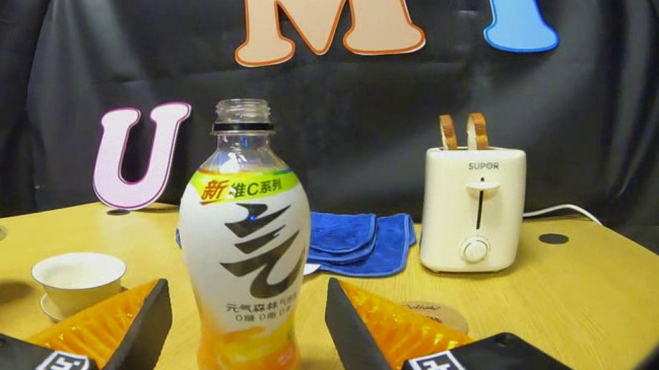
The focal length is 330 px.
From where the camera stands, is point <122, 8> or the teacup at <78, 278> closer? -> The teacup at <78, 278>, it seems.
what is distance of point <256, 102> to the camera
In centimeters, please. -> The depth is 16.1 cm.
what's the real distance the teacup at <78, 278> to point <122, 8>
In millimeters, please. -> Just about 938 mm.
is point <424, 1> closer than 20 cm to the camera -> No
